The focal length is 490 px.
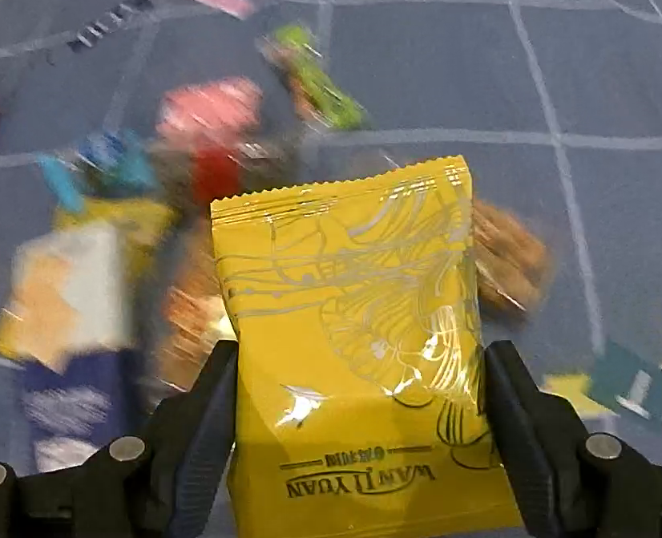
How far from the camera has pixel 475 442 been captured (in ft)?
0.33

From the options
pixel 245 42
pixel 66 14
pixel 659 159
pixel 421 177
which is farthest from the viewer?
pixel 66 14

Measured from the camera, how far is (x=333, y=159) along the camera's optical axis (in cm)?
23.2

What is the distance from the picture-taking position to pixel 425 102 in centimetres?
24.2

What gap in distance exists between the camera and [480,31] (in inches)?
10.40

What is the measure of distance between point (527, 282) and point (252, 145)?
121mm

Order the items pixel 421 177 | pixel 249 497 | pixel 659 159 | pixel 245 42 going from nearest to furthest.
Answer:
pixel 249 497 < pixel 421 177 < pixel 659 159 < pixel 245 42

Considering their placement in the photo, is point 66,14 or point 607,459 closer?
point 607,459

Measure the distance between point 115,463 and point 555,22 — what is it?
1.063 feet

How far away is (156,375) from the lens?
0.617 feet

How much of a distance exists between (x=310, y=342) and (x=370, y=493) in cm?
3.7

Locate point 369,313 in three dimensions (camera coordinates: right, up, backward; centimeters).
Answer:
(0.9, -1.0, -11.2)

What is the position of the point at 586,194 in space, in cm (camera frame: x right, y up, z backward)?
(12.0, 3.4, -20.9)

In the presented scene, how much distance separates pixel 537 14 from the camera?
0.27 m

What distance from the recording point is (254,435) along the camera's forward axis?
0.341 feet

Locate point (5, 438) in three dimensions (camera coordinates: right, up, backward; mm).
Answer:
(-153, -82, -185)

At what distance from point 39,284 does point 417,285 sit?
15.6 centimetres

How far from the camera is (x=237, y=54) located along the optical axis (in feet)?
0.90

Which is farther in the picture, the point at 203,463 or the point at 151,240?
the point at 151,240

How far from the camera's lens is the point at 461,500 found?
0.329ft

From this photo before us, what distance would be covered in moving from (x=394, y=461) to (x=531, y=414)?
1.26 inches

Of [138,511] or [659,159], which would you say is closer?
[138,511]
